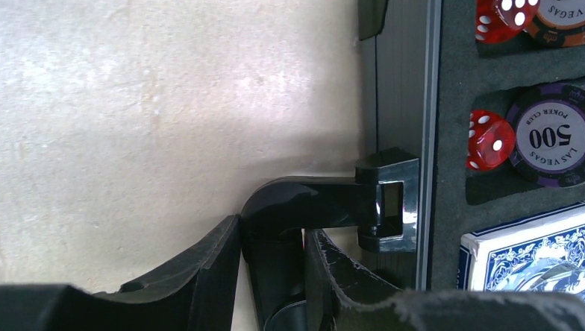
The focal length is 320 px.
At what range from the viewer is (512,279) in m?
0.115

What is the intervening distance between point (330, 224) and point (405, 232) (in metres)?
0.026

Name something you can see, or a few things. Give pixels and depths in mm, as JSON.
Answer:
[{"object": "handle", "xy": [303, 203], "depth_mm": 119}, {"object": "packed case", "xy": [398, 95], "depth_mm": 105}]

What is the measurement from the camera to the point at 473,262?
0.359 ft

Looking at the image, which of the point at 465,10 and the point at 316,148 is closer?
the point at 465,10

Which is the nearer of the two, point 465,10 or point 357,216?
point 465,10

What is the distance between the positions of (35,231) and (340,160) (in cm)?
13.3

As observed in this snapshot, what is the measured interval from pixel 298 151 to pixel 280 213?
0.035 meters

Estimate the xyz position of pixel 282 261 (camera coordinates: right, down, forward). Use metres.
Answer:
(-0.004, 0.040, 0.135)

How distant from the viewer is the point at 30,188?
0.399 feet

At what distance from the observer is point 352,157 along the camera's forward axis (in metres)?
0.157

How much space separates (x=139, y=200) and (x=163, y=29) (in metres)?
0.069

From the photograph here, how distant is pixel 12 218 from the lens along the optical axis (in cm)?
12.3

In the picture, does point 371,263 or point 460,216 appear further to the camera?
point 371,263

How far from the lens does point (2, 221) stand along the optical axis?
0.122m

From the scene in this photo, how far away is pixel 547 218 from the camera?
11.4 cm

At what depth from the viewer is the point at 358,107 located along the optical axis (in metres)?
0.150

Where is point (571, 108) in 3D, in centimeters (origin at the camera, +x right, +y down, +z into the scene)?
(9.3, -1.9, 10.8)
